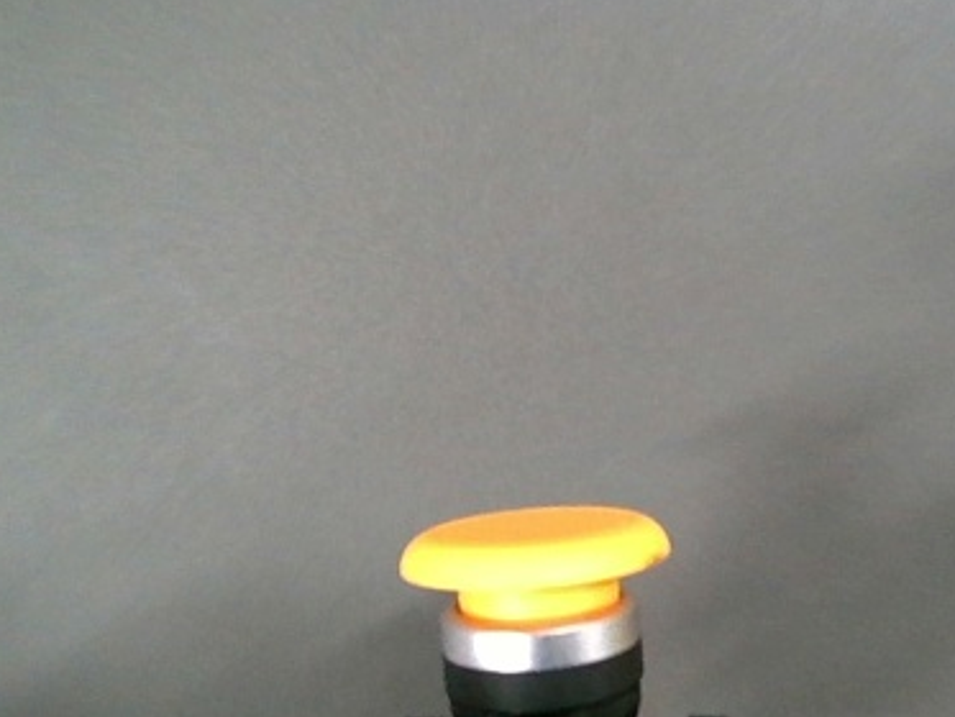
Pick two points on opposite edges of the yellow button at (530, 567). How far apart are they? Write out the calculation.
Actual size ≈ 3.5 cm
Opposite edges: (400, 567), (649, 567)
Size in pixels = 649 - 400 = 249 px
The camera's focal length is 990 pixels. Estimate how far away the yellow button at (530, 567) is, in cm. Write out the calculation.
Depth = focal length × actual size / size in pixels = 990 × 3.5 / 249 = 13.9 cm
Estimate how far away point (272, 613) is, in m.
0.25
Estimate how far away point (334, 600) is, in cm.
25.2
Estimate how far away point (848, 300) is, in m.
0.23
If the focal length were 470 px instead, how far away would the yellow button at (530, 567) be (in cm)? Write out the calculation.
Depth = focal length × actual size / size in pixels = 470 × 3.5 / 249 = 6.6 cm
